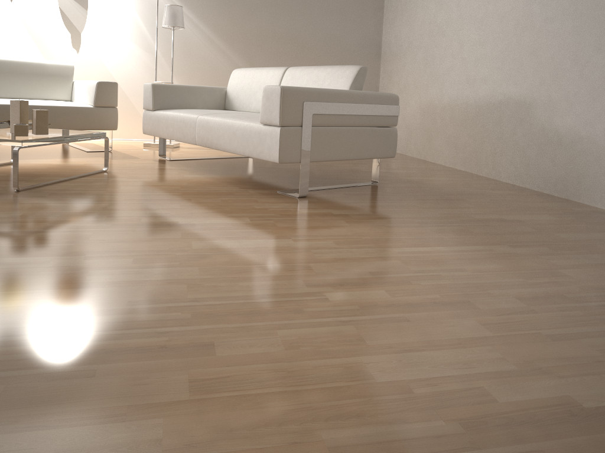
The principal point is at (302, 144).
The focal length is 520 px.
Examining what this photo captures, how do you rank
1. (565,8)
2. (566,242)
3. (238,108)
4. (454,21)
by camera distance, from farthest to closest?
1. (454,21)
2. (238,108)
3. (565,8)
4. (566,242)

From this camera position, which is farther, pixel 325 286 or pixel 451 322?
pixel 325 286

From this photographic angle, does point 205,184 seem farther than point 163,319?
Yes

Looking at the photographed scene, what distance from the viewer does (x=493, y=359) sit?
3.53 feet

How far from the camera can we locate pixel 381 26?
19.2 ft

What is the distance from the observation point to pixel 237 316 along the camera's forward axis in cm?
123

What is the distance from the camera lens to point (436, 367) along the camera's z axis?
103cm

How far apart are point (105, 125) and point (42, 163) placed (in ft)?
2.37

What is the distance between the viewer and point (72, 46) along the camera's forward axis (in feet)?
16.8

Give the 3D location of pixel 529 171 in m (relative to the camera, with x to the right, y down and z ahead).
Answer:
(1.49, 0.18, 3.40)

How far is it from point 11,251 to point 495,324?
1.43 meters

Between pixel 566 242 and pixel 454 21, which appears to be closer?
pixel 566 242

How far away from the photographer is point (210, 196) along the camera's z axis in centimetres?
264

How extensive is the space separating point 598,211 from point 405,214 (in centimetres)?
113

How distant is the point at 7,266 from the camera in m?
1.49

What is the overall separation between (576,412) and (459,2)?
12.7 feet

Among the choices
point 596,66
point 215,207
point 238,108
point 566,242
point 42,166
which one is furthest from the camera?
point 238,108

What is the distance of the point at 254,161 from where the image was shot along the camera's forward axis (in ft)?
13.4

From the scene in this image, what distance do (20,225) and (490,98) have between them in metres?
3.17

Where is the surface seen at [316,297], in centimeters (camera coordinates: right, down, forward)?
(4, 41, 137)

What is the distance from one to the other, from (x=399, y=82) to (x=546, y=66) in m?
2.20

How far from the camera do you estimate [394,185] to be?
3.26m

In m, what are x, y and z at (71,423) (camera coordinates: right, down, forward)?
(-0.36, 0.44, 0.81)
